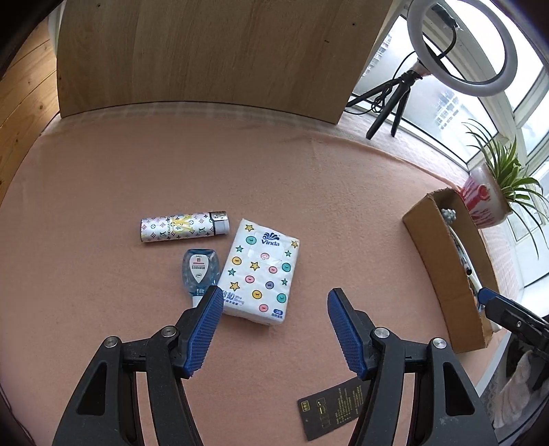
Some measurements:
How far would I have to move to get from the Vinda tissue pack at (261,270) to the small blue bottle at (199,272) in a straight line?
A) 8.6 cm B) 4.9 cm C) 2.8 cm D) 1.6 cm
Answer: B
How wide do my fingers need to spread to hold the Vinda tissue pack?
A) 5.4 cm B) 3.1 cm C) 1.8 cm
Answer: A
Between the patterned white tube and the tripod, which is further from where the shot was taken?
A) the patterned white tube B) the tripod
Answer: B
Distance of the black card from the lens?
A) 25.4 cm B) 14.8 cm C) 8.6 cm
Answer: B
